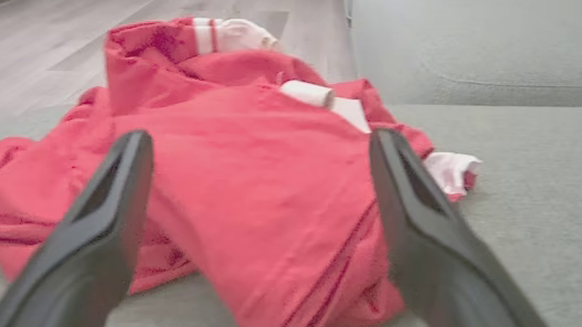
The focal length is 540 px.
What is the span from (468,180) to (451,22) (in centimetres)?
56.1

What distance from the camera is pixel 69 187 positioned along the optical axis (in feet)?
0.937

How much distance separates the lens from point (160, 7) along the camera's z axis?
2507 millimetres

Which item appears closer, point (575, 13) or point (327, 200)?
point (327, 200)

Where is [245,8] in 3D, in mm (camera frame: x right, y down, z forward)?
(-212, -729, 2465)

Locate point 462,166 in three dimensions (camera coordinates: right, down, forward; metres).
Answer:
(0.101, 0.001, 0.328)

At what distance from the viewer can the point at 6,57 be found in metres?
1.807

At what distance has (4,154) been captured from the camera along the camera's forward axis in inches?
13.23

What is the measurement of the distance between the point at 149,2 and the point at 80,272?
8.844 ft

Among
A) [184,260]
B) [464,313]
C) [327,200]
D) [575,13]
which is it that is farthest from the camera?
[575,13]

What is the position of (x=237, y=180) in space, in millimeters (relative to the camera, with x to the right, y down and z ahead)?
(-24, 7, 239)

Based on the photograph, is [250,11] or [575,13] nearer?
[575,13]

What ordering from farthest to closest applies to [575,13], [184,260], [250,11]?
1. [250,11]
2. [575,13]
3. [184,260]

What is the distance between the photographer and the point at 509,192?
0.334m

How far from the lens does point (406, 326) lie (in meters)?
0.246

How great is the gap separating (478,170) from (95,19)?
2236 millimetres

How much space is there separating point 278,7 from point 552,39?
1925 mm

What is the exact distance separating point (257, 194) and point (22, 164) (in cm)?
15.3

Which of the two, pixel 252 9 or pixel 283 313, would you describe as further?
pixel 252 9

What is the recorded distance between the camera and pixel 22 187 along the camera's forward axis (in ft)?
0.927

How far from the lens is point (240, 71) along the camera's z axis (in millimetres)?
315

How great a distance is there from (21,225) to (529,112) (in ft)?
1.318

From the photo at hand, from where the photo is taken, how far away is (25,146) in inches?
13.57
